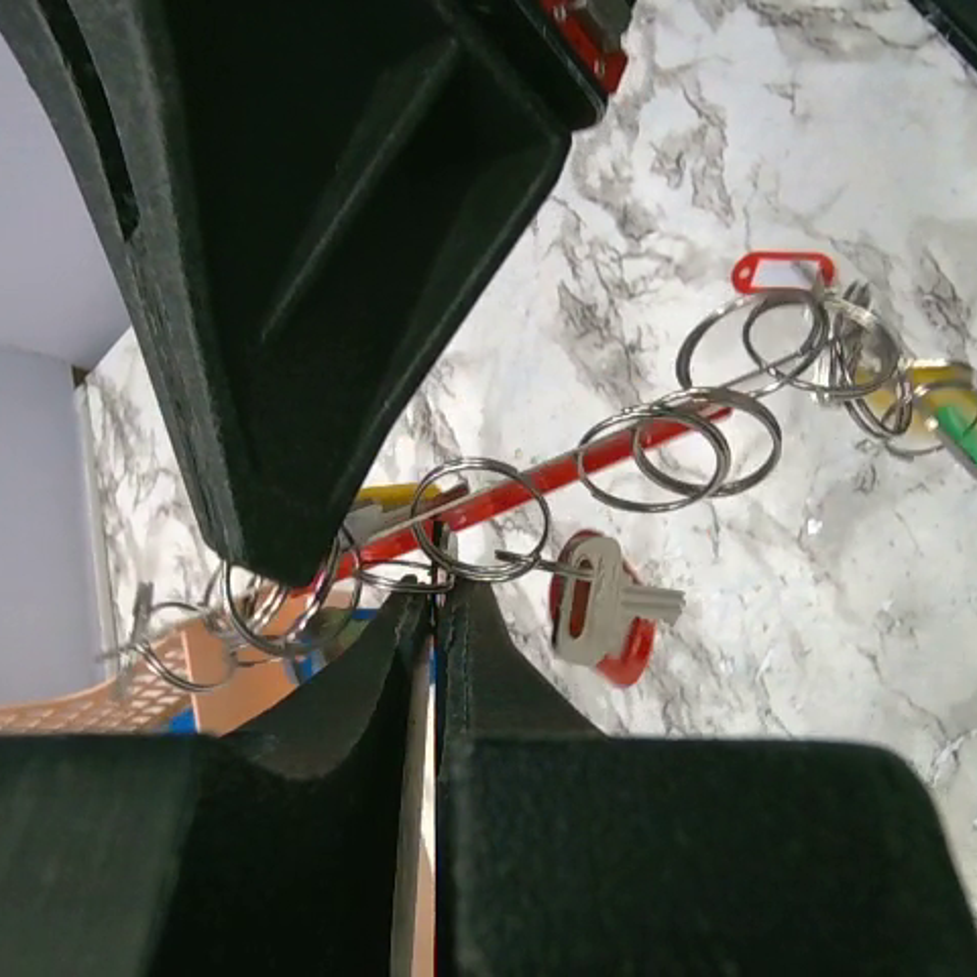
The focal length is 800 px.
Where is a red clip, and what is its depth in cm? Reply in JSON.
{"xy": [766, 269], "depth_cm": 37.9}
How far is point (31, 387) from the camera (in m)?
0.81
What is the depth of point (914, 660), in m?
0.32
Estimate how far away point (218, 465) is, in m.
0.11
